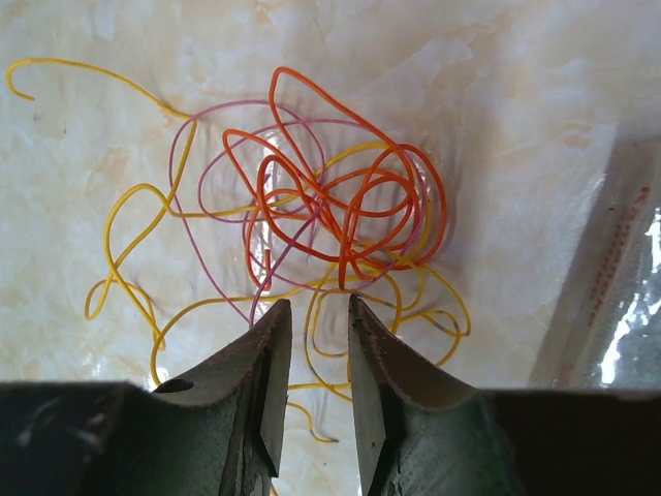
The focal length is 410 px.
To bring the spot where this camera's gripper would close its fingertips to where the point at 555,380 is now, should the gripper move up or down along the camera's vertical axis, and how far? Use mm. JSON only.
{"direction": "down", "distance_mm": 27}

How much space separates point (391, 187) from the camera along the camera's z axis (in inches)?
6.14

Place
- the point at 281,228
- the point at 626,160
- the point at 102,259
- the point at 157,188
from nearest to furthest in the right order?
the point at 626,160 < the point at 281,228 < the point at 157,188 < the point at 102,259

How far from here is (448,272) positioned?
0.154m

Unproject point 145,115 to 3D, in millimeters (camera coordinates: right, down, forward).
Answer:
(-89, -66, 193)

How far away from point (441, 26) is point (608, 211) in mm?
84

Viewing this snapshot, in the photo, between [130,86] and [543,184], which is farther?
[130,86]

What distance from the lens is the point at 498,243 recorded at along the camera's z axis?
14.5cm

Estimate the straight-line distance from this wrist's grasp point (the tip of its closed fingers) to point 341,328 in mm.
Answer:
31

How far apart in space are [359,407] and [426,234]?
7.5cm

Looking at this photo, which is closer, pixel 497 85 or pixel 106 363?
pixel 497 85

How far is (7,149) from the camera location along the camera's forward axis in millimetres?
236

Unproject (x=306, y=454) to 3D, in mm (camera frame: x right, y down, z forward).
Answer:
(-12, 99, 197)

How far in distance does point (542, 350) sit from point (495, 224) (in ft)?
0.163

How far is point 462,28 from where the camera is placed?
5.37 inches

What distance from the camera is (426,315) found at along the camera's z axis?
0.161 meters

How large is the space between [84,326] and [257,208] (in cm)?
14.6

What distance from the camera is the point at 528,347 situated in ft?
0.488

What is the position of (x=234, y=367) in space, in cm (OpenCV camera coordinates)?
(-2.0, 2.4, 8.4)

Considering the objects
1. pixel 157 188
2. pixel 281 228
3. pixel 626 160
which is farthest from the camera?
pixel 157 188

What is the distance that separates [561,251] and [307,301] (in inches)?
3.99

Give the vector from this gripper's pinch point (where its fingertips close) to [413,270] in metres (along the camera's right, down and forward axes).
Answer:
(0.036, -0.013, 0.010)

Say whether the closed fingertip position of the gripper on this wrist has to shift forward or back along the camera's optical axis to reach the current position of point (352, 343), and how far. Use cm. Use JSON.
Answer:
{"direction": "back", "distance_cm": 2.4}

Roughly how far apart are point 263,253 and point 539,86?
0.124m

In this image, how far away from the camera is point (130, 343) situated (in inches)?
9.00

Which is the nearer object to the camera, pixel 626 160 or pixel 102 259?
pixel 626 160

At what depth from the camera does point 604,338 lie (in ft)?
0.379
